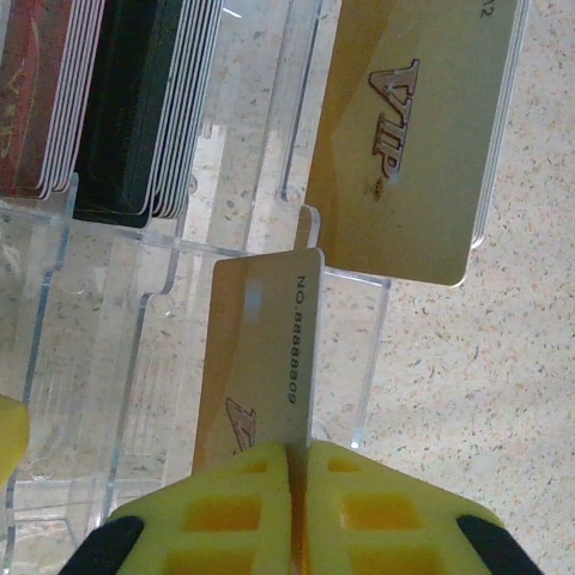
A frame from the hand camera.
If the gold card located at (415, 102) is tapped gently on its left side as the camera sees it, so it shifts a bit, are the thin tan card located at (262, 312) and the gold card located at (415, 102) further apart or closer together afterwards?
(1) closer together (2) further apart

2

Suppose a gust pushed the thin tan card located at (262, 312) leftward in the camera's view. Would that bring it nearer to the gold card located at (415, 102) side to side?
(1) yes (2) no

2

